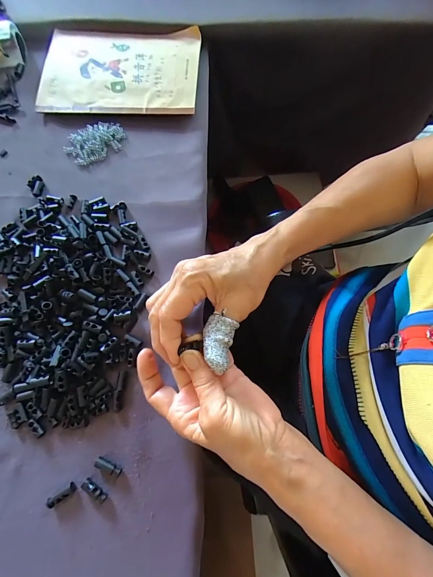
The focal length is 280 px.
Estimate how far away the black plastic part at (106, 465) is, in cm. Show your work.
Opposite edges: (96, 460), (121, 473)
Actual size ~ 2.6 cm
Size in pixels = sqrt((121 - 96)**2 + (473 - 460)**2) = 28 px
Depth = focal length * actual size / size in pixels = 280 * 2.6 / 28 = 26.0 cm
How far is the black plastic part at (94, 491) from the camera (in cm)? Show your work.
Opposite edges: (83, 481), (105, 500)
Actual size ~ 2.5 cm
Size in pixels = sqrt((105 - 83)**2 + (500 - 481)**2) = 29 px
Depth = focal length * actual size / size in pixels = 280 * 2.5 / 29 = 24.1 cm
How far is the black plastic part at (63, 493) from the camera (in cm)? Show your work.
Opposite edges: (46, 506), (75, 485)
Actual size ~ 3.2 cm
Size in pixels = sqrt((75 - 46)**2 + (506 - 485)**2) = 36 px
Depth = focal length * actual size / size in pixels = 280 * 3.2 / 36 = 24.9 cm
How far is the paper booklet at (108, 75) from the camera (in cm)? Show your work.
Opposite edges: (41, 71), (198, 71)
Actual size ~ 21.1 cm
Size in pixels = 198 - 41 = 157 px
Depth = focal length * actual size / size in pixels = 280 * 21.1 / 157 = 37.6 cm
